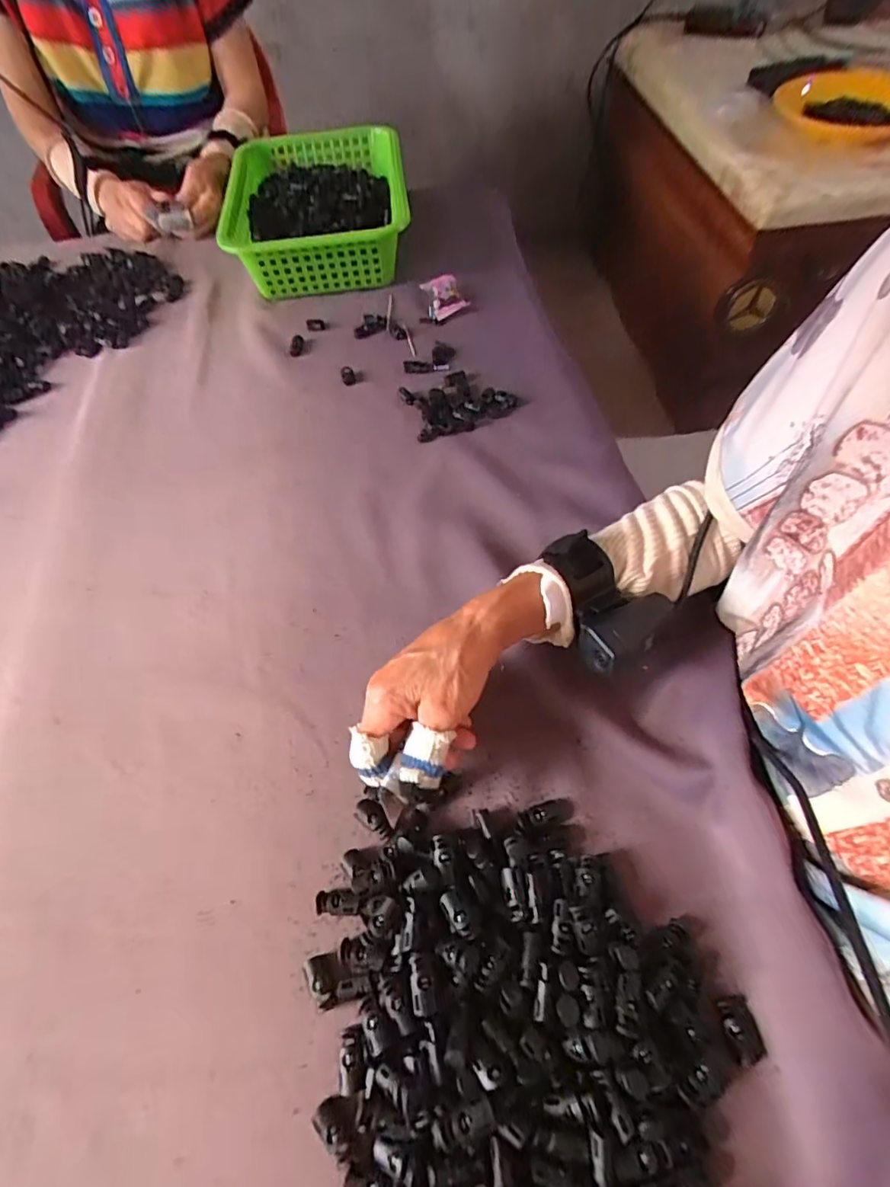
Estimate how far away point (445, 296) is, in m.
0.623
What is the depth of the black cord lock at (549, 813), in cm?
34.5
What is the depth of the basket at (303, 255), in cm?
68.7
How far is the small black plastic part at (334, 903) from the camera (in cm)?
32.7
